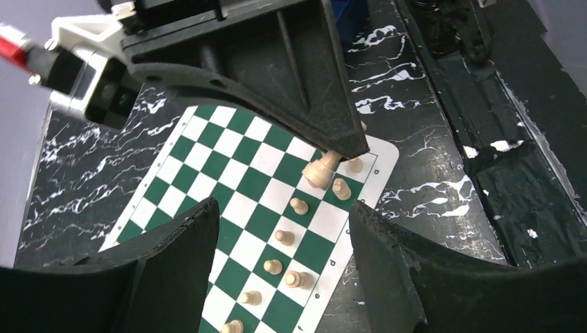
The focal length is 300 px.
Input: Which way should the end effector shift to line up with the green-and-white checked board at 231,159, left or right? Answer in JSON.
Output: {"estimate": "left"}
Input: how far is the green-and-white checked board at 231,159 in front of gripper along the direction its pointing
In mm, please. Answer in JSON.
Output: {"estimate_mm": 196}
